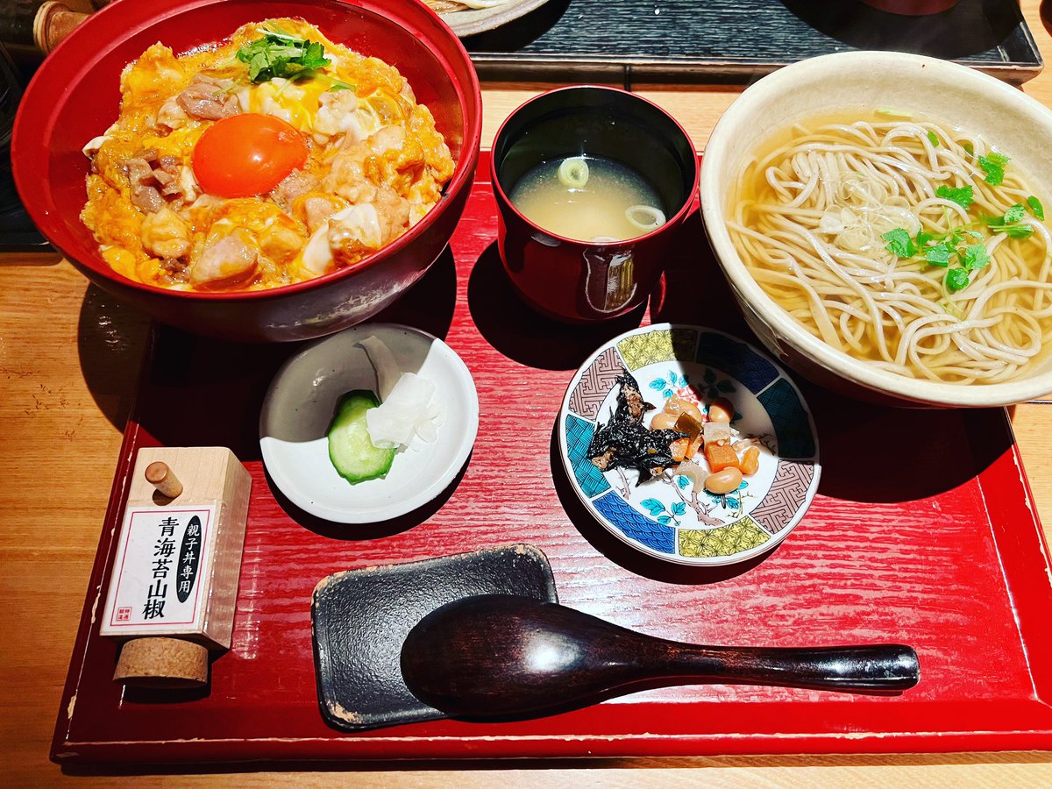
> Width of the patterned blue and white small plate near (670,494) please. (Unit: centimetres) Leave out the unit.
10.3
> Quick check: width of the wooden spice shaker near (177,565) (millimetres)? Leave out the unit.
42
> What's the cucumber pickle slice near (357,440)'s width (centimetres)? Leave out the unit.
2.5
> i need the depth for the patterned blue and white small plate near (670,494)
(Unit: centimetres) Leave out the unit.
30.9
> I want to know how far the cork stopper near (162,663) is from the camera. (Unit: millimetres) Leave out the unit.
261
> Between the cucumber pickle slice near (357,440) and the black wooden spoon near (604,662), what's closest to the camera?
black wooden spoon
